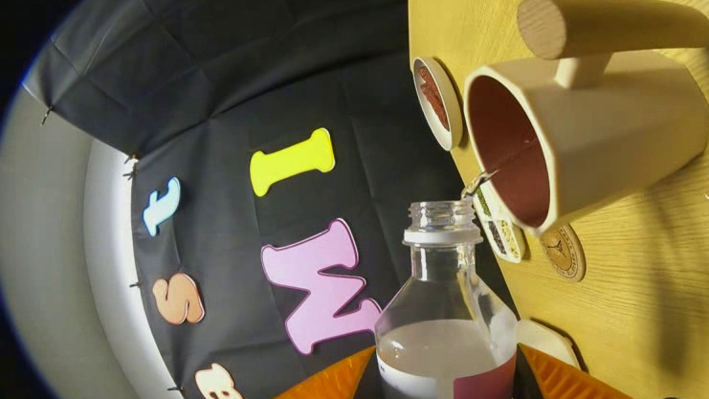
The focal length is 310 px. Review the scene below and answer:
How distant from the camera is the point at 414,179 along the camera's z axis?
2.654 ft

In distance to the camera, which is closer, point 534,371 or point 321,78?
point 534,371

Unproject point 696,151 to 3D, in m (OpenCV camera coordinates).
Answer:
(0.154, -0.033, 0.079)

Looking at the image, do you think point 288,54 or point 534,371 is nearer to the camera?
point 534,371

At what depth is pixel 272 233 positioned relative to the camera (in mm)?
907

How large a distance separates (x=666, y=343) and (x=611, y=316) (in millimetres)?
86

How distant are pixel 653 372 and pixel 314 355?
79.3 cm

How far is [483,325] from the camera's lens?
0.10 metres

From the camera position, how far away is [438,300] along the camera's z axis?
10.9cm

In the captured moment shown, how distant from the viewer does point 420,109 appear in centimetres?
87.8

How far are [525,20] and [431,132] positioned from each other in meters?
0.81

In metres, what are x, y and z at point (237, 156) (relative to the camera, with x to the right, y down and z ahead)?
(-0.422, -0.174, 1.054)

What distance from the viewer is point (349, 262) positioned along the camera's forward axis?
2.621ft

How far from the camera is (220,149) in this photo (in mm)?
1101

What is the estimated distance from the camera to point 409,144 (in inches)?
33.46

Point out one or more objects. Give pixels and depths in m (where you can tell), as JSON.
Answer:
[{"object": "round wooden handle", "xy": [610, 24], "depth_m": 0.048}, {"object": "cream cup", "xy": [597, 129], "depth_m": 0.075}, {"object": "small round dish", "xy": [435, 101]}, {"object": "clear glass bottle", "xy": [444, 335]}]

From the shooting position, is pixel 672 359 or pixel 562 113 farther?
pixel 672 359

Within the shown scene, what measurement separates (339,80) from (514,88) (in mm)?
1033
